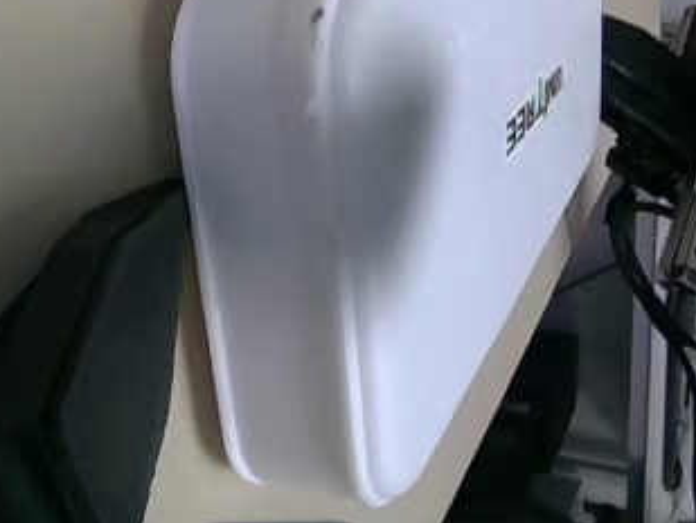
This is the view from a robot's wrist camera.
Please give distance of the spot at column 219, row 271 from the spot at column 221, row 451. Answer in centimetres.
4.1 centimetres

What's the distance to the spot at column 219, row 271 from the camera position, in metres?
0.126 metres

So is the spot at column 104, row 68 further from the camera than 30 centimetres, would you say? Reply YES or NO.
NO

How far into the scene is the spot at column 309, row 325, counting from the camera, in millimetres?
124 millimetres

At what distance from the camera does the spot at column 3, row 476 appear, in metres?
0.078 metres

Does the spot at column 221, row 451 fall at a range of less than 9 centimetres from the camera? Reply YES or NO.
NO

